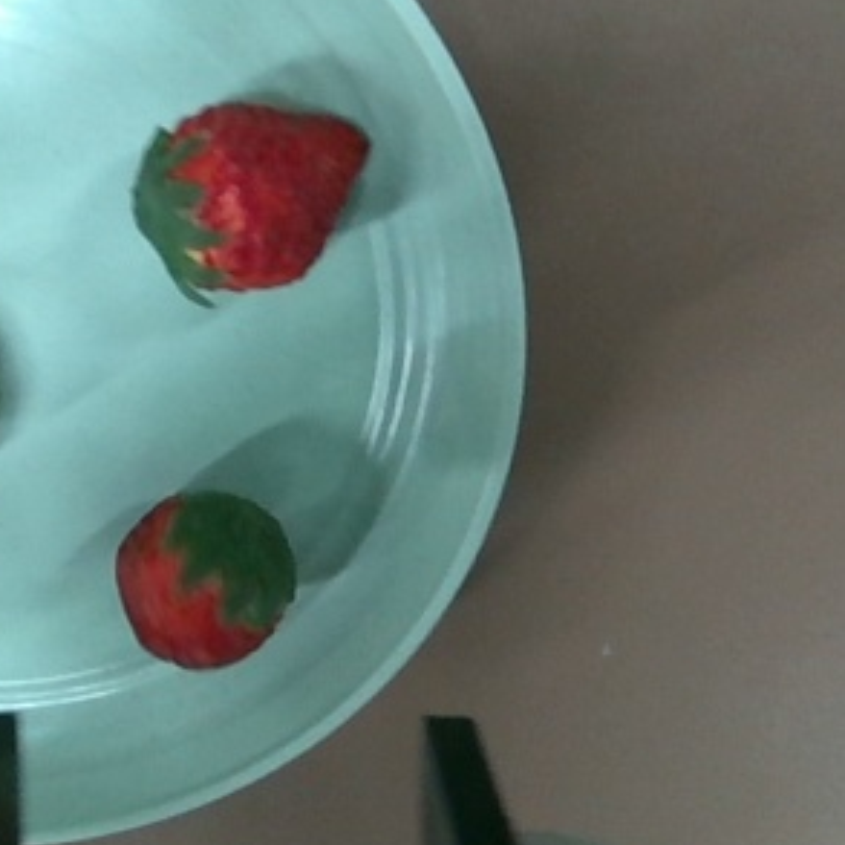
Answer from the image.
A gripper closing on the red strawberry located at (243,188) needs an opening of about 30 millimeters.
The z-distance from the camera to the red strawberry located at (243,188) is 163 millimeters.
